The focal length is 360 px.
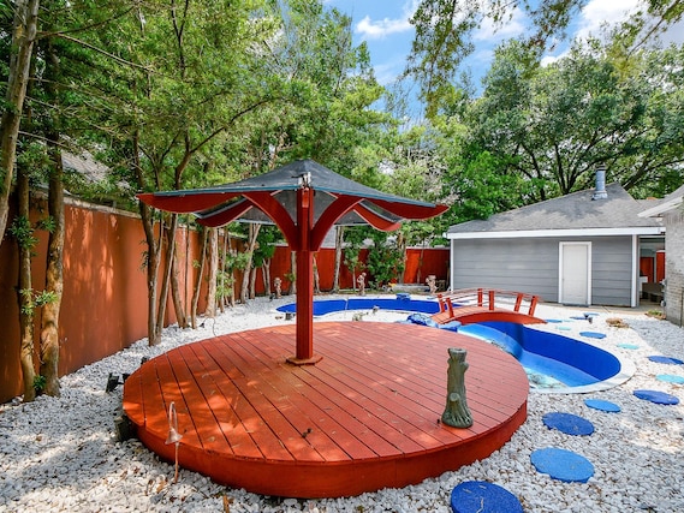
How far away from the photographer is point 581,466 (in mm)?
2561

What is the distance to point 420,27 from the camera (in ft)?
17.4

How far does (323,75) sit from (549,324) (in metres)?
9.92

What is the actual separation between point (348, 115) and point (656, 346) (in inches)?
334

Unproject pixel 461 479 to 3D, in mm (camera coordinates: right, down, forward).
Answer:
(836, 1562, 2457)

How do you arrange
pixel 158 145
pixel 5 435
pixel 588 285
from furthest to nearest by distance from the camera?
pixel 588 285, pixel 158 145, pixel 5 435

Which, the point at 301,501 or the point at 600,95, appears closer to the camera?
the point at 301,501

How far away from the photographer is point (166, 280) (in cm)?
606

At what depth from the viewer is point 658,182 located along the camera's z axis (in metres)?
17.0

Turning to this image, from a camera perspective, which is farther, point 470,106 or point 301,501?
point 470,106

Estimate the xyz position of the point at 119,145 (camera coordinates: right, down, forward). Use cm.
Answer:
(-326, -163, 542)

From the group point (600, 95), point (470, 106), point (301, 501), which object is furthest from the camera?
point (470, 106)

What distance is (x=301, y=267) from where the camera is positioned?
13.2ft

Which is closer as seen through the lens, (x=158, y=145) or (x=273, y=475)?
(x=273, y=475)

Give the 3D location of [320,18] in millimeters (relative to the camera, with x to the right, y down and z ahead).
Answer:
(-714, -8143, 12259)

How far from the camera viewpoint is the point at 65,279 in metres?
4.61

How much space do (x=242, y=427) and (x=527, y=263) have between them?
1163 cm

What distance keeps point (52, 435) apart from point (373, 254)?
12.2 metres

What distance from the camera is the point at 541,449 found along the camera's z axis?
282 cm

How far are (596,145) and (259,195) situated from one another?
721 inches

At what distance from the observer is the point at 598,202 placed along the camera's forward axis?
1209 cm

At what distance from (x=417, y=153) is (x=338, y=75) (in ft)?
19.3

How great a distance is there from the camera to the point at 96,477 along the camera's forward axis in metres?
2.57
